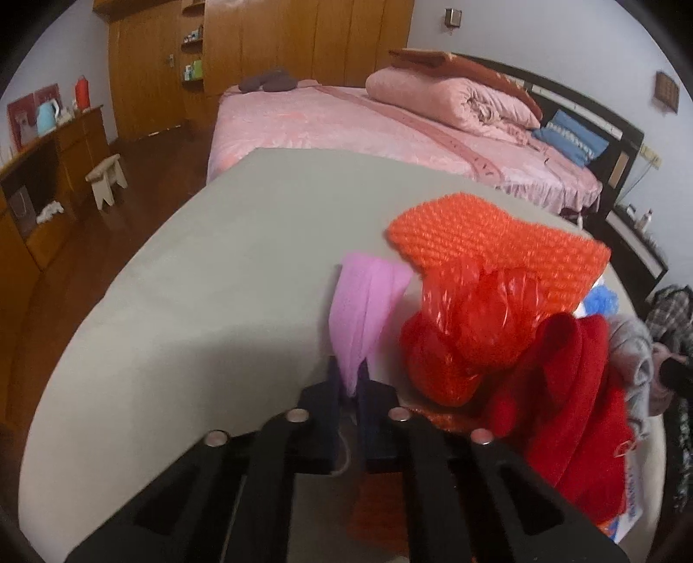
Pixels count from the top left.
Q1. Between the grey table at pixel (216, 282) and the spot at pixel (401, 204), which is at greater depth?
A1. The spot at pixel (401, 204).

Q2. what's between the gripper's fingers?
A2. it looks like the tip of a thin pink piece of fabric or something similar.

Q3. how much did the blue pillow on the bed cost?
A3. i can't tell its price from a photo.

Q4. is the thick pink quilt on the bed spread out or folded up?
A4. folded up

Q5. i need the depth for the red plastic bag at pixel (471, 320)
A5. 3.2 inches.

